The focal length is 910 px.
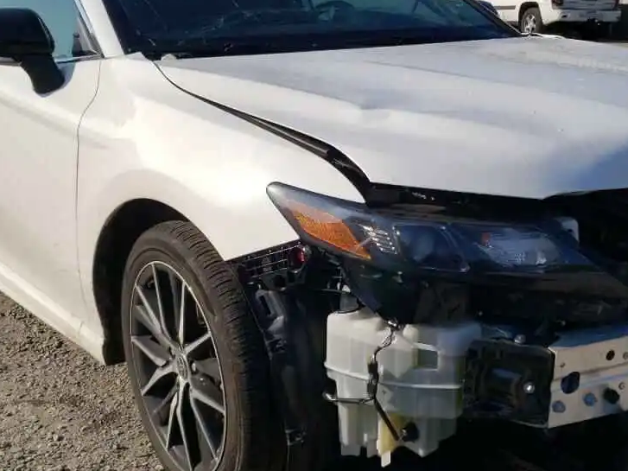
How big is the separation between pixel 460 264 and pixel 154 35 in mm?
1395

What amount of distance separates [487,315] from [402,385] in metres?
0.25

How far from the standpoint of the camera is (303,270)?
6.85 feet

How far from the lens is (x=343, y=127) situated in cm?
216

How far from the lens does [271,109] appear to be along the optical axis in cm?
233

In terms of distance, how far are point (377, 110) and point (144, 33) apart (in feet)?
3.19

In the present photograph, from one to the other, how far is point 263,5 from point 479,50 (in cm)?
76

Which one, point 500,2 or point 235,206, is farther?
point 500,2

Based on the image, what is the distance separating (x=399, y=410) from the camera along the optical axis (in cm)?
198

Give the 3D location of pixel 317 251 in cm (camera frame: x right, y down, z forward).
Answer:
(1, 4, 205)

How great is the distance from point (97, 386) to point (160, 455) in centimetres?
76

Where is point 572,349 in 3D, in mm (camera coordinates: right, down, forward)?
(555, 245, 1938)

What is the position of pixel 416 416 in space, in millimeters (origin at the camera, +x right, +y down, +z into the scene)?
(225, 396, 1972)

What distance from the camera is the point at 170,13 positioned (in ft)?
9.67

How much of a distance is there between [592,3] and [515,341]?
817 inches

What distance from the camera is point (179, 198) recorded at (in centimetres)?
238

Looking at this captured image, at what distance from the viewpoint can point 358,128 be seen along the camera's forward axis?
2.15 meters

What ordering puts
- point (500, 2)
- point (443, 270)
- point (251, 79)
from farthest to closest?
point (500, 2)
point (251, 79)
point (443, 270)

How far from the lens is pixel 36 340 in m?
3.77

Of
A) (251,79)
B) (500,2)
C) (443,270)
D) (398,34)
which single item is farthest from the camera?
(500,2)

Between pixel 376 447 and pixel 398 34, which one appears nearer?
pixel 376 447

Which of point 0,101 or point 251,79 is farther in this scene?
point 0,101

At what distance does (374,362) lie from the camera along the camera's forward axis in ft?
6.45
